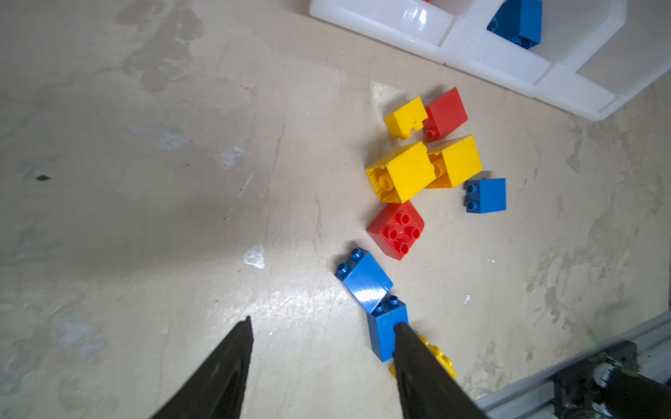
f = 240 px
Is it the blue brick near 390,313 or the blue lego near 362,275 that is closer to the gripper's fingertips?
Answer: the blue lego
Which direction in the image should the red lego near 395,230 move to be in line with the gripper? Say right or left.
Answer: left
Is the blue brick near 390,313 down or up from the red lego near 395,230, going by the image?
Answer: down
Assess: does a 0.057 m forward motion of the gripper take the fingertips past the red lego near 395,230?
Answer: no
